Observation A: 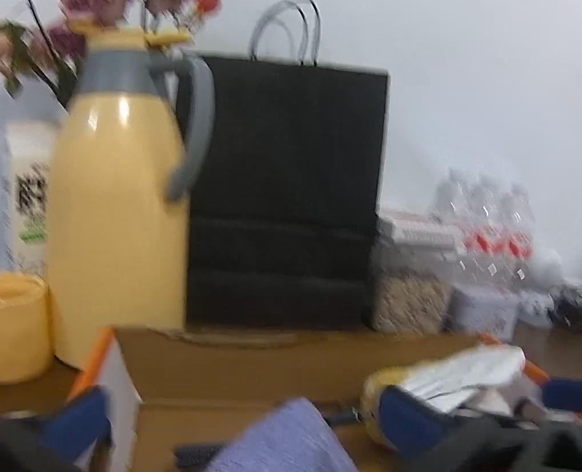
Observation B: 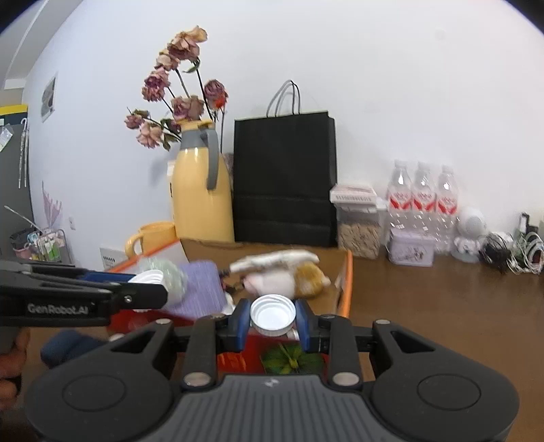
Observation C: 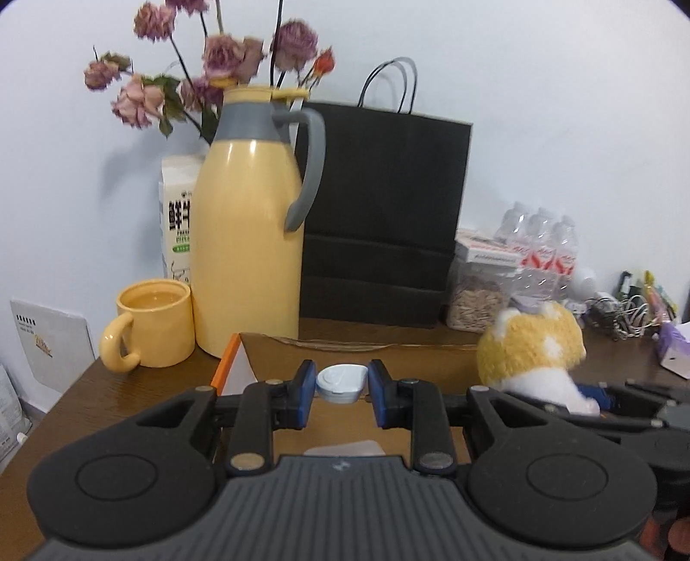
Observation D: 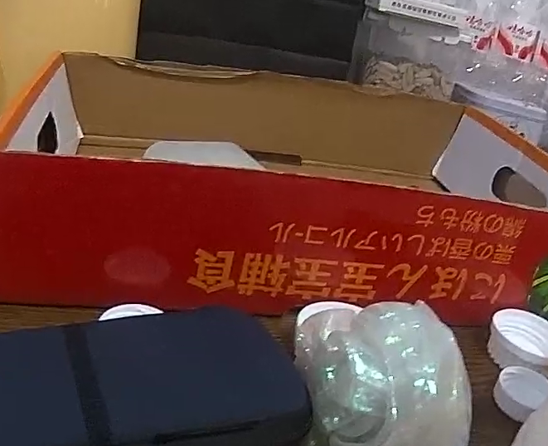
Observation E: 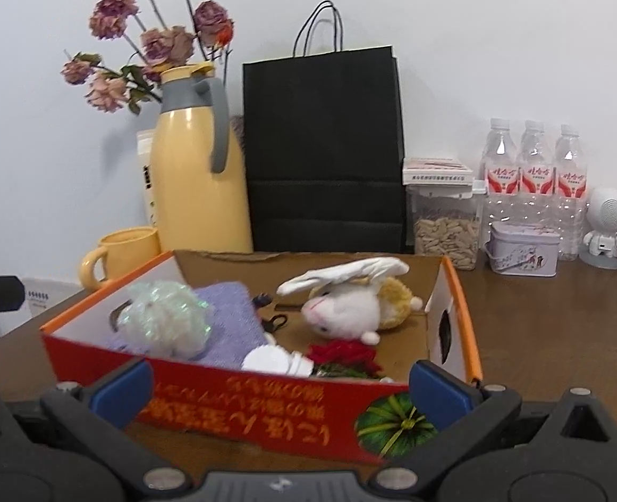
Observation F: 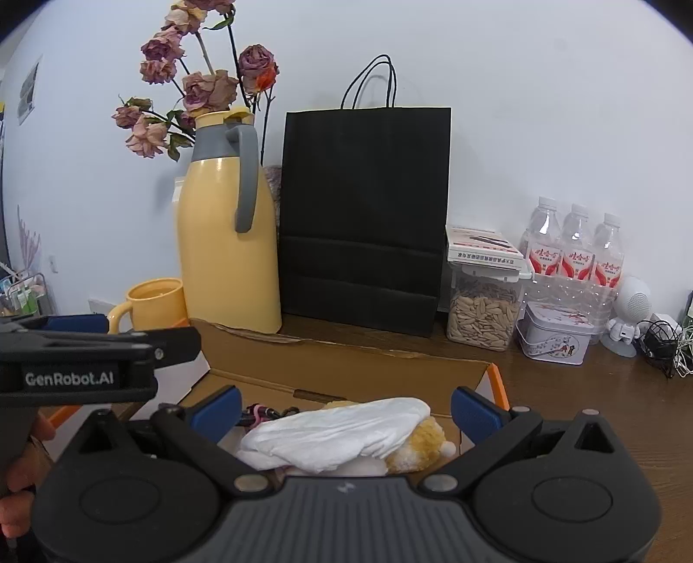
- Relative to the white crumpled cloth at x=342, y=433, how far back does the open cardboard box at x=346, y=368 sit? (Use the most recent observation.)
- 0.157 m
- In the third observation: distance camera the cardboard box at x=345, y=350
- 0.309 m
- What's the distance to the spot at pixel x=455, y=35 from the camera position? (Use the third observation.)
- 0.438 m
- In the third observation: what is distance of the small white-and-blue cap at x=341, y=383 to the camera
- 0.137 m
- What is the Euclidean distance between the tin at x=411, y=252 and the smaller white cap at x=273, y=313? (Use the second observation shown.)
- 0.473 m
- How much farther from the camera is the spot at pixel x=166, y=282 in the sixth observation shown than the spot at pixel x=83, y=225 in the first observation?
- 0.123 m
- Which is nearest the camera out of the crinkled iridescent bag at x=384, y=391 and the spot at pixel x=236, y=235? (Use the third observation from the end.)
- The crinkled iridescent bag at x=384, y=391
